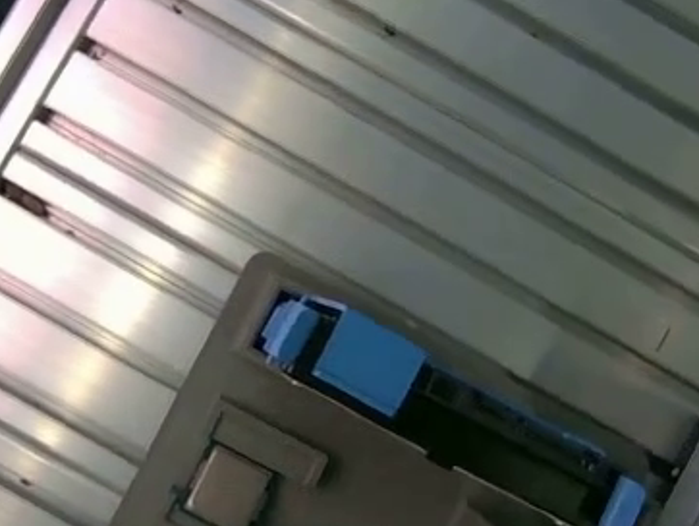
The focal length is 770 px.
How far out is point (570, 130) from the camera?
0.39m

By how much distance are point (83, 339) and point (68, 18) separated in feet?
0.51

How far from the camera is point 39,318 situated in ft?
1.17

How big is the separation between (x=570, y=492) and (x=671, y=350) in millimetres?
196

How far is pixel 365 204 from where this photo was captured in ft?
1.25

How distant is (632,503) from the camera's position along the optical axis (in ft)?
0.70

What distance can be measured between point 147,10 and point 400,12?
0.411ft

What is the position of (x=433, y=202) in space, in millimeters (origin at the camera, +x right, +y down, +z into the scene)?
(40, -30, 383)

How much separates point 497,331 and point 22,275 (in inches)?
9.14

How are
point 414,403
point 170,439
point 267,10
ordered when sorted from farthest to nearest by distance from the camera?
point 267,10, point 170,439, point 414,403

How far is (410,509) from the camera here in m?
0.36

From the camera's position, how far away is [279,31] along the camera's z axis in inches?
14.91

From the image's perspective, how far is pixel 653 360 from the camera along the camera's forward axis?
0.39 m

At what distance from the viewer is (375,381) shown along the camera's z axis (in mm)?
213

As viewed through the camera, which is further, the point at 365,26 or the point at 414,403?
the point at 365,26

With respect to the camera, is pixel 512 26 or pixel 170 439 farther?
pixel 512 26

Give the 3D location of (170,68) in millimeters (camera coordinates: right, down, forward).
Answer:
(-88, -95, 371)

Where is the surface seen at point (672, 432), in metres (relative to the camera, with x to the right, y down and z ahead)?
(0.158, 0.083, 0.390)

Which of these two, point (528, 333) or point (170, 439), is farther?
point (528, 333)

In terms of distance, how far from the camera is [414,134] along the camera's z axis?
1.264ft

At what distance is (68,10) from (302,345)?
0.812ft

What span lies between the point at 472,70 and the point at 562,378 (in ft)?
0.52

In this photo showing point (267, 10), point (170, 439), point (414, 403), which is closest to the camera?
point (414, 403)
